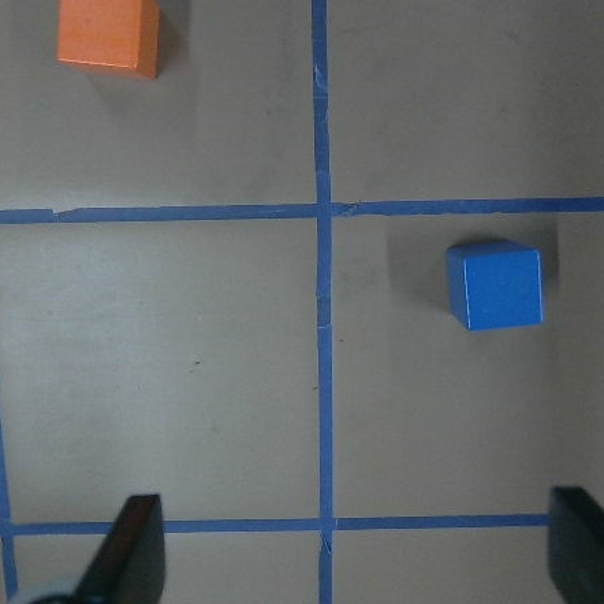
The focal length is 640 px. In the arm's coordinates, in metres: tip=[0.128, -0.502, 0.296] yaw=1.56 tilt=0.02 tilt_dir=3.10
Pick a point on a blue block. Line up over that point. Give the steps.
Blue block: at (495, 276)
Spot straight below the gripper: (322, 317)
Gap right in the image ≈ 0.108 m
Gap up in the image ≈ 0.032 m
Image right, in the arm's axes = (cos(yaw), sin(yaw)) = (cos(1.56), sin(1.56)) = (0.011, 1.000)
Image up, in the arm's axes = (-sin(yaw), cos(yaw)) = (-1.000, 0.011)
Move = gap right · image right + gap up · image up = 0.108 · (0.011, 1.000) + 0.032 · (-1.000, 0.011) = (-0.031, 0.108) m
Goal = tip + move = (0.128, -0.502) + (-0.031, 0.108) = (0.097, -0.394) m
Distance to move = √((-0.031)² + 0.108²) = 0.112 m
Lined up before the move (within 0.02 m)? 0.112 ≥ 0.02, so no
